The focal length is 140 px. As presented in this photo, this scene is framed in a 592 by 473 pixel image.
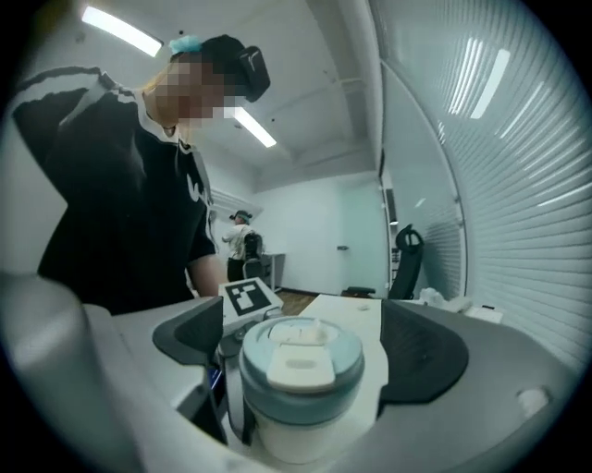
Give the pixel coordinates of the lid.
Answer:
[301,365]

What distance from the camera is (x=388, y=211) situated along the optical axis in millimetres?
2106

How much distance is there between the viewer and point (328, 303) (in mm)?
576

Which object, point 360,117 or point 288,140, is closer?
point 360,117

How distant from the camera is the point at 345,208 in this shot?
2492mm

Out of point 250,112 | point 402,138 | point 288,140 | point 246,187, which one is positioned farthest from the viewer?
point 246,187

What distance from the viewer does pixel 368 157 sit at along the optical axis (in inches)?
92.05

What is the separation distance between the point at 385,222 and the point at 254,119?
2.591 metres

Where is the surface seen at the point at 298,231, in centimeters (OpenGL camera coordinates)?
(1.6, 7.0, -293.9)

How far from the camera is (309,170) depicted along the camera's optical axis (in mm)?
2939

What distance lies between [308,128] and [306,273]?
9.747ft

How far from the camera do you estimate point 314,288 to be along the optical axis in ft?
8.759

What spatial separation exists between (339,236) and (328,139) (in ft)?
7.082

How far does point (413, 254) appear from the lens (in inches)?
24.83

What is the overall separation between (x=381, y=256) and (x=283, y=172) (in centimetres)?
286.2

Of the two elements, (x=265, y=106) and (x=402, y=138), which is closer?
(x=402, y=138)

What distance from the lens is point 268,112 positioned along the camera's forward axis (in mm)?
1969

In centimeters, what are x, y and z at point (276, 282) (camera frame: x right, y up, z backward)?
(-49.9, -110.7, -311.4)
